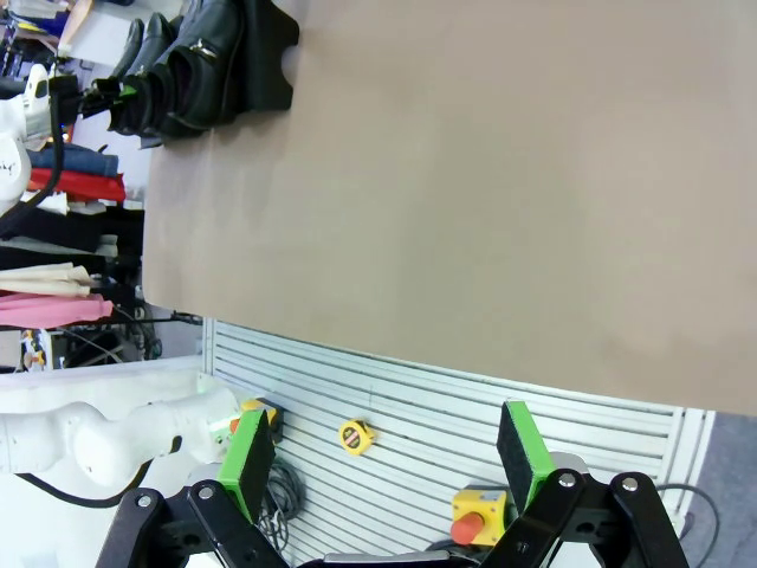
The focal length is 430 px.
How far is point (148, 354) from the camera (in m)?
2.87
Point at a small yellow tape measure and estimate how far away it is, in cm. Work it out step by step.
Location: (356, 437)
Endpoints: (343, 424), (367, 447)
Apparent size = √((367 - 343)² + (447 - 424)²) = 33 px
Real size ≈ 5.8 cm
Distance from the camera = focal length × real size / apparent size = 430 × 5.8 / 33 = 75.6 cm
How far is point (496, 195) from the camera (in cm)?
44.2
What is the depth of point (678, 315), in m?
0.33
